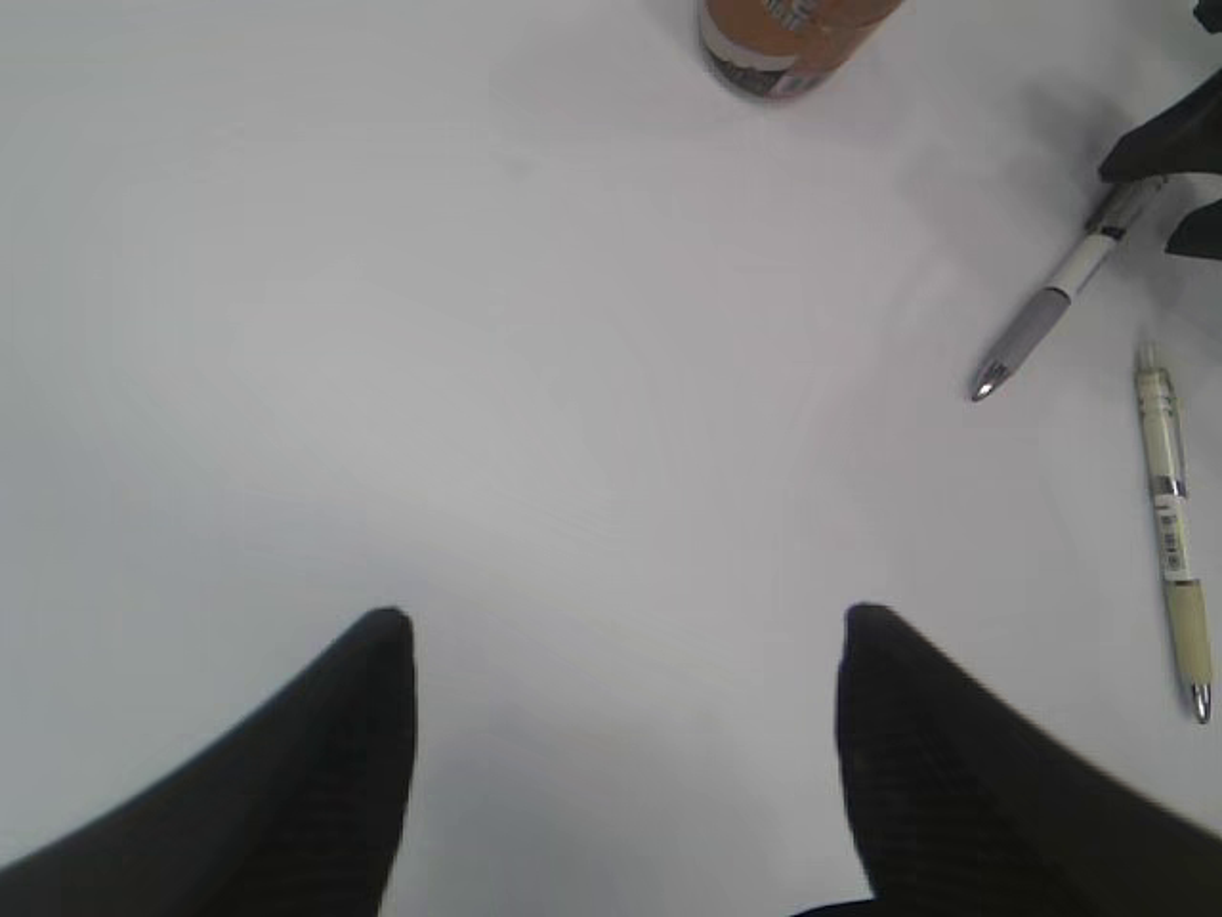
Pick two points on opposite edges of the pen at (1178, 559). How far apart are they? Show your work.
Actual span: about 14.2 cm
Endpoints: (1150, 345), (1201, 722)
Span in pixels = sqrt((1201 - 1150)^2 + (722 - 345)^2) = 380 px
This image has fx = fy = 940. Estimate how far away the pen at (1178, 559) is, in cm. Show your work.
Distance = focal length * actual span / span in pixels = 940 * 14.2 / 380 = 35.1 cm
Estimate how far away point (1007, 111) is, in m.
0.366
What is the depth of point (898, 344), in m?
0.346
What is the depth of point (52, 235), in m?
0.286
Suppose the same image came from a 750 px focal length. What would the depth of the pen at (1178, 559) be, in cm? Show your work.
Distance = focal length * actual span / span in pixels = 750 * 14.2 / 380 = 28.0 cm
